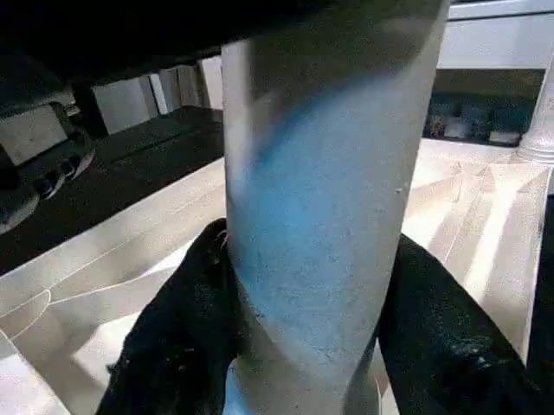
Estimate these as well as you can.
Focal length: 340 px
Say the depth of the surface at (402, 277). [cm] 8.2 centimeters.
need distance the leg seen at (328, 225) to the surface at (306, 135)
[cm] 1.8 centimeters.
Is the surface at (306, 135) out past 9.6 centimeters from the camera? No.
The surface at (402, 277) and the surface at (98, 328): distance? [cm] 24.4 centimeters.
From where this photo was taken, how far away is the leg seen at (328, 225)? [cm] 6.7 centimeters.
farther from camera: the surface at (414, 207) or the surface at (358, 316)? The surface at (414, 207).
